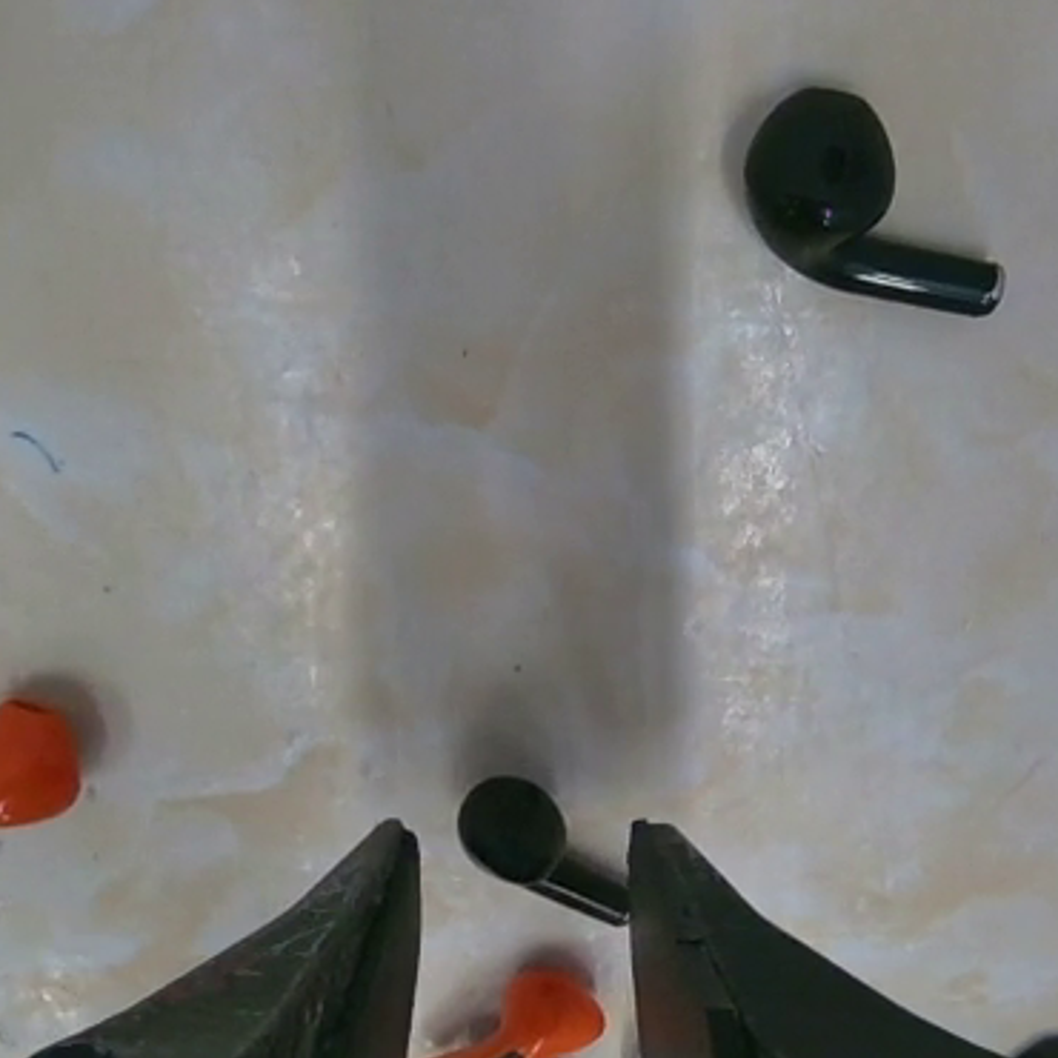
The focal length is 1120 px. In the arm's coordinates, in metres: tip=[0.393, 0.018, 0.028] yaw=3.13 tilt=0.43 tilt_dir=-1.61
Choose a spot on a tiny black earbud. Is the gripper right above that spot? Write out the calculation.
Tiny black earbud: pixel (822, 158)
Spot straight below the gripper: (529, 823)
Offset right in the image ≈ 0.031 m
Offset up in the image ≈ 0.083 m
Image right, in the arm's axes = (cos(yaw), sin(yaw)) = (cos(3.13), sin(3.13)) = (-1.000, 0.012)
Image up, in the arm's axes = (-sin(yaw), cos(yaw)) = (-0.012, -1.000)
Move = offset right × image right + offset up × image up = 0.031 × (-1.000, 0.012) + 0.083 × (-0.012, -1.000) = (-0.032, -0.083) m
Target = tip + move = (0.393, 0.018) + (-0.032, -0.083) = (0.361, -0.065) m
Length of the move = √((-0.032)² + (-0.083)²) = 0.089 m
Lined up (within 0.02 m)? 0.089 ≥ 0.02, so no
